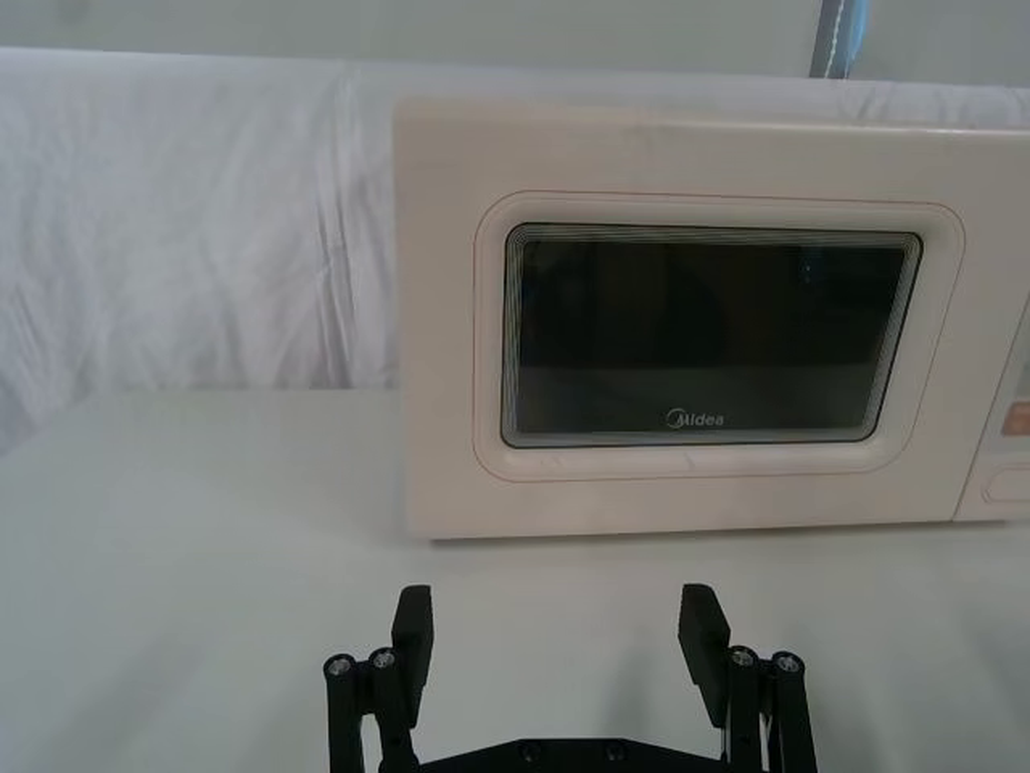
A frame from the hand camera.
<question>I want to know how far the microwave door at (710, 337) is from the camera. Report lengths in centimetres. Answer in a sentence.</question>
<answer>Relative to the camera, the microwave door at (710, 337) sits at a depth of 35.3 cm.</answer>
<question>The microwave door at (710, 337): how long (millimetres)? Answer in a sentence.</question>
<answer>The real-world length of the microwave door at (710, 337) comes to approximately 227 mm.</answer>
